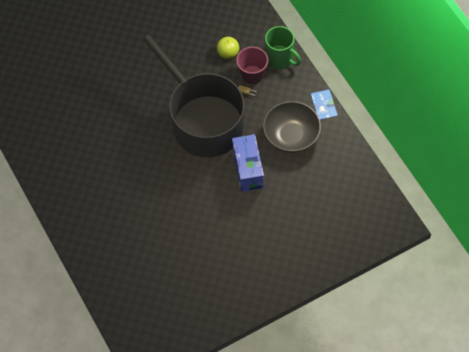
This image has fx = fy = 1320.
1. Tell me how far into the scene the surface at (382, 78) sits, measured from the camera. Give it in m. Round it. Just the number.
4.2
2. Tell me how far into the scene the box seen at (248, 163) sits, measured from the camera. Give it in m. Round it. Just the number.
3.5
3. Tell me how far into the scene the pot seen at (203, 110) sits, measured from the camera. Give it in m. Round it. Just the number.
3.7
